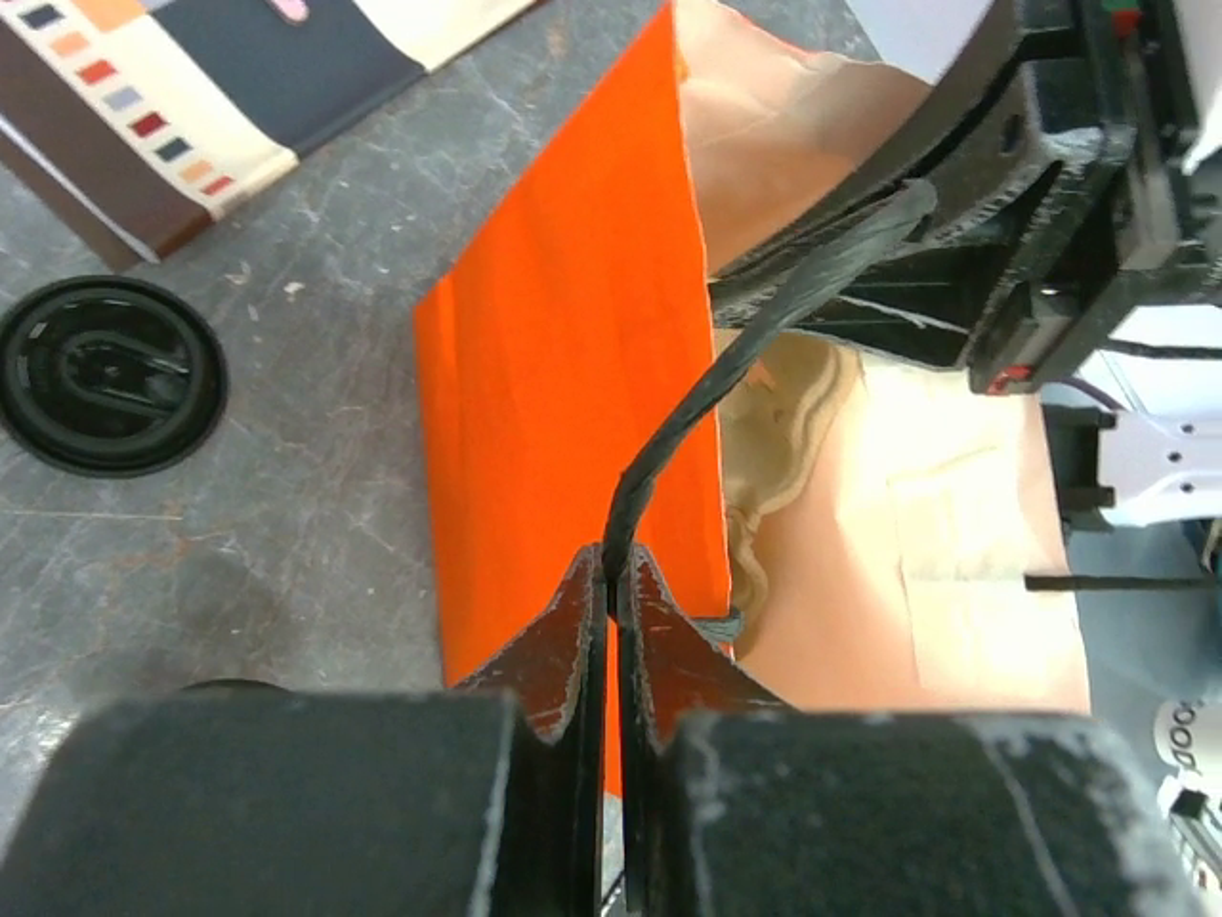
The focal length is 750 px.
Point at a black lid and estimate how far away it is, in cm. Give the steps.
Pixel: (111, 367)
Edge pixels: (113, 277), (113, 476)
Apparent span = 476 - 277 = 199 px
Actual span ~ 8.8 cm
Depth = focal length * actual span / apparent span = 750 * 8.8 / 199 = 33.2 cm
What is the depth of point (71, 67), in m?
0.331
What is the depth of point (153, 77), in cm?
34.7
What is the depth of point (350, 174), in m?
0.391
